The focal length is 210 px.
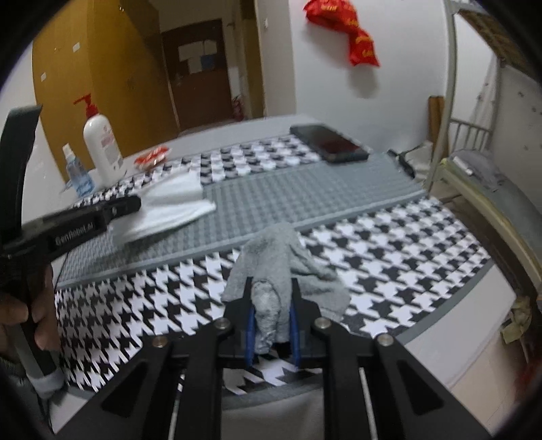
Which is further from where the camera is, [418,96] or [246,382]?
[418,96]

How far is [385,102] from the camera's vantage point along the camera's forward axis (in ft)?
3.867

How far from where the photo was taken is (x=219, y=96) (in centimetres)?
300.9

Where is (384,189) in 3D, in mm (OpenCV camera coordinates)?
(139, -50, 225)

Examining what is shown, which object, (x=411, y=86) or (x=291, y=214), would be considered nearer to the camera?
(x=291, y=214)

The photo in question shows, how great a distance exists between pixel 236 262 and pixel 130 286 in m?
0.111

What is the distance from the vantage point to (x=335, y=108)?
46.14 inches

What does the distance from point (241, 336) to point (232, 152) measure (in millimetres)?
319

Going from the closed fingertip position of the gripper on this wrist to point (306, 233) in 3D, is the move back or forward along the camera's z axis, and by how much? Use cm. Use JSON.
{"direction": "forward", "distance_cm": 5.5}

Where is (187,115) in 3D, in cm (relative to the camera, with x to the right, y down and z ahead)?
(-149.3, -204.1, 307.1)

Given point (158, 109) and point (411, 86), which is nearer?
point (411, 86)

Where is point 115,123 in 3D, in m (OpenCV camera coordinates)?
(-1.157, -0.794, 1.052)

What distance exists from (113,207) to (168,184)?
0.243ft

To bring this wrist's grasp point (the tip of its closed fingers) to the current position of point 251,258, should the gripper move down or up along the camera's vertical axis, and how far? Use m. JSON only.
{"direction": "up", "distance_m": 0.019}

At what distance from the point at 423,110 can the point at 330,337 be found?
2.123m

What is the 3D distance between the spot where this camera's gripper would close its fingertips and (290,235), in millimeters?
35

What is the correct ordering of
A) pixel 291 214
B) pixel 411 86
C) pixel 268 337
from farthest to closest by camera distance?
pixel 411 86 → pixel 291 214 → pixel 268 337

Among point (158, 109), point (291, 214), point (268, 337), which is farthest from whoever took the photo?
point (158, 109)

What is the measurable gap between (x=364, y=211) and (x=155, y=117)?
268.5cm

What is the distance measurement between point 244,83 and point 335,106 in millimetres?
2034

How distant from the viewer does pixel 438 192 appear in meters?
1.269

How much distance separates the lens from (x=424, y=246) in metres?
0.158

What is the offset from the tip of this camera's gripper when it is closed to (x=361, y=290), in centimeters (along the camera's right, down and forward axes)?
(6.5, 0.8, 0.8)

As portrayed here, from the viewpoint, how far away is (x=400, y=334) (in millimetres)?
108

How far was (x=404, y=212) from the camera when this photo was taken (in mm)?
194

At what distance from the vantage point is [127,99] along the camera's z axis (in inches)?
47.47

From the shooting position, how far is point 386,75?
40.31 inches
